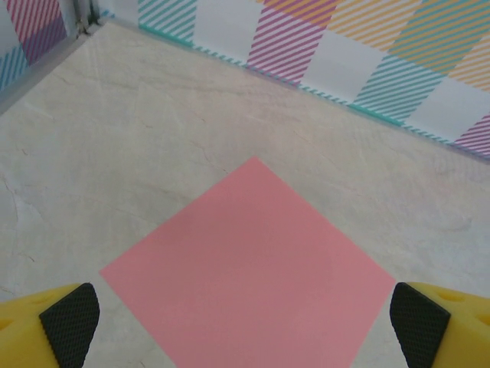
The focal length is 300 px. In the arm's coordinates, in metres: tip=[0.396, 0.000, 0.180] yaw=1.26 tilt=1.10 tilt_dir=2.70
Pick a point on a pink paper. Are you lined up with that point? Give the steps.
Pink paper: at (247, 281)
Where the gripper would land if lowered straight down: (184, 359)
Error right in the image: about 0.049 m
Error up in the image: about 0.061 m
Image right, in the arm's axes = (cos(yaw), sin(yaw)) = (cos(1.26), sin(1.26)) = (0.306, 0.952)
Image up, in the arm's axes = (-sin(yaw), cos(yaw)) = (-0.952, 0.306)
Move = error right * image right + error up * image up = 0.049 * (0.306, 0.952) + 0.061 * (-0.952, 0.306) = (-0.043, 0.065) m
Goal = tip + move = (0.396, 0.000) + (-0.043, 0.065) = (0.353, 0.065) m
Length of the move = sqrt((-0.043)^2 + 0.065^2) = 0.078 m
Lined up (within 0.02 m)? 0.078 >= 0.02, so no
